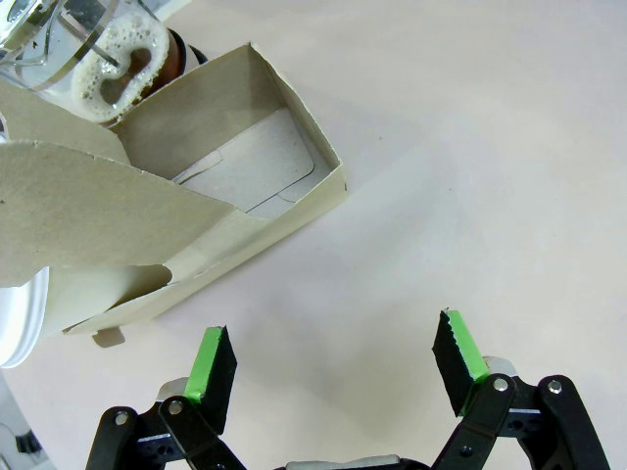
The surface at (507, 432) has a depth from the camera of 8.5 cm.
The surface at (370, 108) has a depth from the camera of 23.8 cm.
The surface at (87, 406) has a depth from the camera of 26.2 cm.
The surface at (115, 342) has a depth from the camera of 25.9 cm.
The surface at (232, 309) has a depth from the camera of 24.5 cm.
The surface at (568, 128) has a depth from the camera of 21.5 cm.
